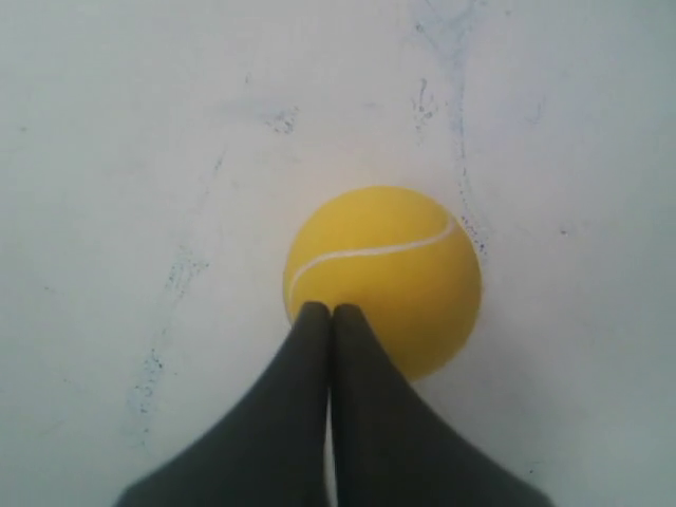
What's the straight distance from the spot at (257,271) over to the spot at (205,67) (inches)? Roughly is fine.
=> My estimate is 3 in.
what depth is the spot at (444,461) at
Answer in inches. Roughly is fine.
=> It's 3 in away.
Tell me how far into the scene the spot at (190,214) sits, measured from the camera. Answer in inches. Roughly is fine.
=> Maybe 7 in.
Camera distance of the spot at (114,281) (inches)? Roughly is fine.
=> The depth is 7 in.
Estimate the camera's range to the spot at (205,67). Answer in inches. Roughly is fine.
=> 7 in or so.
Between the spot at (512,376) and the spot at (444,461), what's the distance (inches)? Roughly is fine.
=> Approximately 5 in.
Estimate the distance from the camera to the spot at (512,376). Answer in inches. Roughly is fine.
=> Looks like 8 in.
Give me the depth of the spot at (257,271). Answer in inches. Roughly is fine.
=> Depth: 7 in.
